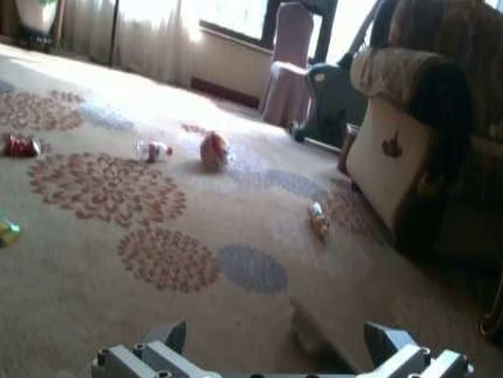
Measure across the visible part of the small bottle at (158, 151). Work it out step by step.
Real span ~ 17.8 cm
Endpoints: (136, 151), (172, 151)
Span in the image = 172 - 136 = 36 px
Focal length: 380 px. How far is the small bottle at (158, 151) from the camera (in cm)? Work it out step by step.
Distance from the camera = focal length * real span / span in the image = 380 * 17.8 / 36 = 187.9 cm
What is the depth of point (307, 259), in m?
1.388
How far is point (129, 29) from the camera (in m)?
3.775
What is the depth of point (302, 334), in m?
0.965
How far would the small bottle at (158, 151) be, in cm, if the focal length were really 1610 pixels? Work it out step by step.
Distance from the camera = focal length * real span / span in the image = 1610 * 17.8 / 36 = 796.1 cm
